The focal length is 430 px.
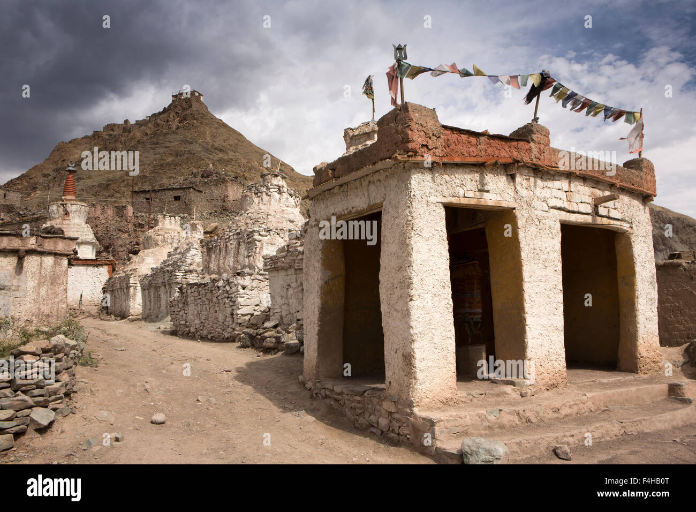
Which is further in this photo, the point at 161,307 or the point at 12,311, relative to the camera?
the point at 161,307

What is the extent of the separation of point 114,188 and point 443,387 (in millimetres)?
55292

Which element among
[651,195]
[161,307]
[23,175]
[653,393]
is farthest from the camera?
[23,175]

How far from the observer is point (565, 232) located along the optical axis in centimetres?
871

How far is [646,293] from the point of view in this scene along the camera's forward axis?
745 cm

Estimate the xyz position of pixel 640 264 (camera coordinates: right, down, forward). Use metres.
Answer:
(5.12, 0.15, 7.46)

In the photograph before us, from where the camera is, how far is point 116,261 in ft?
101

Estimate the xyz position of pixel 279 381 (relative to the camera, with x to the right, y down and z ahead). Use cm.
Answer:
(-127, 234, 793)

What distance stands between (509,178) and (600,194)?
2.21 m

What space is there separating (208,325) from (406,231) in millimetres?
9812

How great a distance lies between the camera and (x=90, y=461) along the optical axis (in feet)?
15.5

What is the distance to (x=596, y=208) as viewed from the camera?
6.93m

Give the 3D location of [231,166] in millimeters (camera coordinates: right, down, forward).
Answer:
(-16047, -12228, 58406)

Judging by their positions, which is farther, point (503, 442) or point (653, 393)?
point (653, 393)

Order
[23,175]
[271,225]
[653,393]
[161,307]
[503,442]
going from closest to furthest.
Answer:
[503,442]
[653,393]
[271,225]
[161,307]
[23,175]

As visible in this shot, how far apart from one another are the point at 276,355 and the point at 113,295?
1854cm

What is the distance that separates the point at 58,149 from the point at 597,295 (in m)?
84.3

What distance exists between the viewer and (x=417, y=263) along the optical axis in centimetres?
511

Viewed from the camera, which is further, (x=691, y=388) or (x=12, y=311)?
(x=12, y=311)

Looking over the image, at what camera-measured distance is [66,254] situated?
980 cm

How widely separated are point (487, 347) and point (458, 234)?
7.30ft

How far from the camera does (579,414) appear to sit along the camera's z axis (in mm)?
5664

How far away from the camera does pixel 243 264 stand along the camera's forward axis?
1401cm
